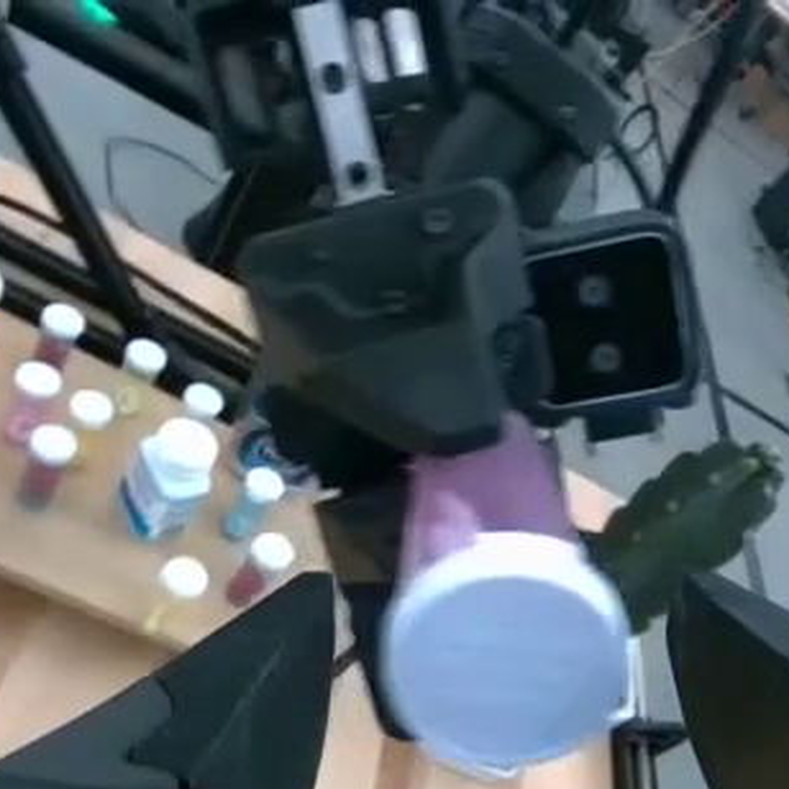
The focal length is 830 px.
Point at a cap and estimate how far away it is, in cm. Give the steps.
Pixel: (503, 641)
Opposite edges: (380, 650), (626, 650)
Span in the image = 626 − 380 = 246 px
True span ≈ 2.6 cm
Distance from the camera = focal length × true span / span in the image = 830 × 2.6 / 246 = 8.8 cm
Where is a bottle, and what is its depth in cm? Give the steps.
Pixel: (167, 475)
Opposite edges: (131, 462), (206, 495)
Span in the image = √((206 − 131)² + (495 − 462)²) = 82 px
True span ≈ 5.3 cm
Distance from the camera = focal length × true span / span in the image = 830 × 5.3 / 82 = 53.6 cm
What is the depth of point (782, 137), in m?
5.915
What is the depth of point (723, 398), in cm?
341.0
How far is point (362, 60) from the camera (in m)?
0.177
